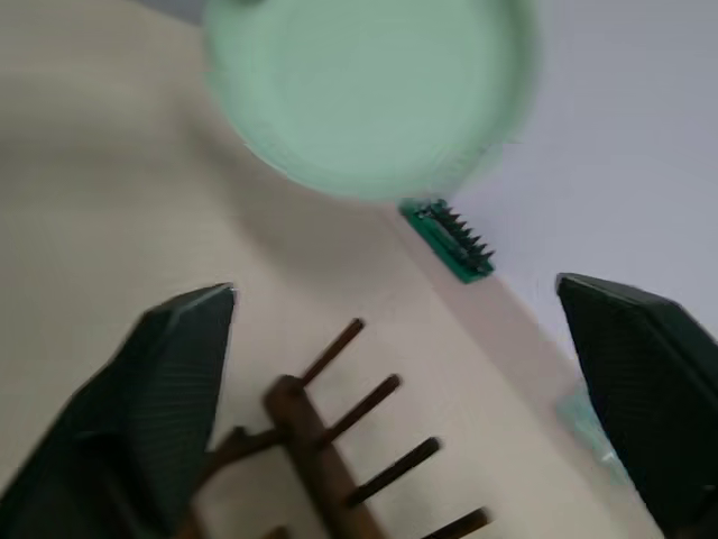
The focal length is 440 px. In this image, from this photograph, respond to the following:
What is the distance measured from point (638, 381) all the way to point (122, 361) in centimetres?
8.1

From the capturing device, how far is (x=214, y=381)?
86 mm

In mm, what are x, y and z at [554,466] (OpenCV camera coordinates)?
(190, 187, 417)

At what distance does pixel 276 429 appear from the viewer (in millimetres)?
276

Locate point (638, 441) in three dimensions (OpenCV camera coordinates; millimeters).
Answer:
(47, 28, 72)

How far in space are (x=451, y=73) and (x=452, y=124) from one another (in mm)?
32

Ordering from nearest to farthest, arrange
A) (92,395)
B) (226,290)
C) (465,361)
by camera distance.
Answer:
1. (92,395)
2. (226,290)
3. (465,361)

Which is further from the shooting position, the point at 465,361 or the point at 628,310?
the point at 465,361

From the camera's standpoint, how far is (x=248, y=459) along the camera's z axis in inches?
10.06

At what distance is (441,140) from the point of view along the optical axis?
0.281m

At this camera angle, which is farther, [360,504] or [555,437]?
[555,437]

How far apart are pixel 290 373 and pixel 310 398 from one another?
31mm

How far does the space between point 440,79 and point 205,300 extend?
0.809 feet

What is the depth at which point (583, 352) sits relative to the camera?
3.50 inches

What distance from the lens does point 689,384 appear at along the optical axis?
6.1cm

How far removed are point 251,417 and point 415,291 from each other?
0.862 feet

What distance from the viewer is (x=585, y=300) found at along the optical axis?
0.087m

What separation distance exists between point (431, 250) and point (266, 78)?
375mm

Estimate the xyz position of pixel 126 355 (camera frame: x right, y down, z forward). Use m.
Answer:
(-0.035, 0.013, 0.067)

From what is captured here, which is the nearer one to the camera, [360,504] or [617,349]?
[617,349]

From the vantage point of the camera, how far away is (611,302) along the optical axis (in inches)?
3.08

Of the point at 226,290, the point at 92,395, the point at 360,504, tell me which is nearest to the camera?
the point at 92,395

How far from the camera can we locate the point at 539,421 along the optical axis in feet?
1.494
